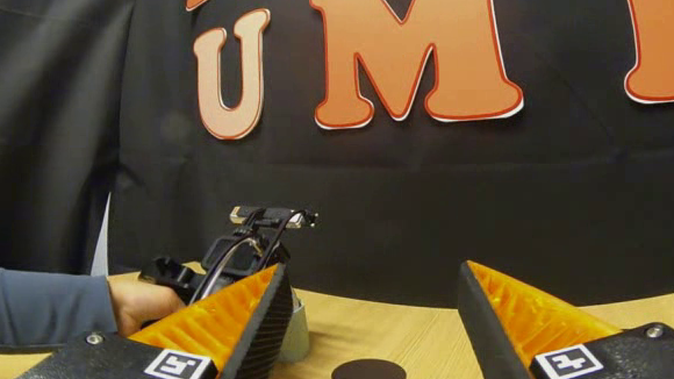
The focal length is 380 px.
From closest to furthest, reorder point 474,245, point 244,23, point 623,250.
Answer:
point 623,250, point 474,245, point 244,23

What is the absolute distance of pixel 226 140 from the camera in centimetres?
81.5

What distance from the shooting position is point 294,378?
0.42 meters

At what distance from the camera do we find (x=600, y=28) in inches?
13.92

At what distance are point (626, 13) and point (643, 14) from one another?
0.98 inches

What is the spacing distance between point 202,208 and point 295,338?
1.795 ft

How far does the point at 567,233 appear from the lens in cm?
44.9

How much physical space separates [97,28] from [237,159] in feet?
2.21

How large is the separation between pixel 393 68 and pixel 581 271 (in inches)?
17.92

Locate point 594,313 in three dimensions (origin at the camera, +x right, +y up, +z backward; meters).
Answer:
(0.369, -0.240, -0.439)

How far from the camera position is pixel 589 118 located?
0.40 m

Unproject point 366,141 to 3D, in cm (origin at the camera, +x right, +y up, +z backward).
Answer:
(4.8, 8.7, -59.9)

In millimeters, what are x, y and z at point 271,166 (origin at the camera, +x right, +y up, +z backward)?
(-130, 48, -738)

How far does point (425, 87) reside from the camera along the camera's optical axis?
0.52 m

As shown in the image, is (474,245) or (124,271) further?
(124,271)

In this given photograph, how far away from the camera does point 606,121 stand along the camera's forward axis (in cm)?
38.4

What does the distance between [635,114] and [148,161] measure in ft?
3.54

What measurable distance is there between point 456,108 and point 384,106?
0.12 metres

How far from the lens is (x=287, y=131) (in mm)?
698

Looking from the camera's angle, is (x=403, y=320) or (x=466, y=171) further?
(x=403, y=320)

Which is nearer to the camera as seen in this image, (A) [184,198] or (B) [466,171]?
(B) [466,171]

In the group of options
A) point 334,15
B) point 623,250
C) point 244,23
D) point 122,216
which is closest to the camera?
point 623,250

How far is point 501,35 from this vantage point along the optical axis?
17.14 inches
